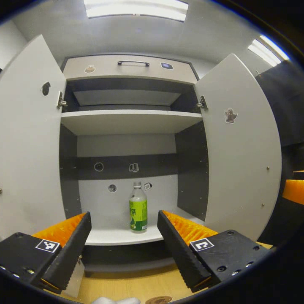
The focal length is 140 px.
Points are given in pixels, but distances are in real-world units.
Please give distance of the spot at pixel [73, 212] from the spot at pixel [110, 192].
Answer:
Estimated: 20.6 cm.
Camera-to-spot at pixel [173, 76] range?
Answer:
About 41.4 cm.
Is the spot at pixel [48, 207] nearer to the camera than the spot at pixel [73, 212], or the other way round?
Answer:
the spot at pixel [48, 207]
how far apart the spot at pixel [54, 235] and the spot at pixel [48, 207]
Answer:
Around 18.9 cm.
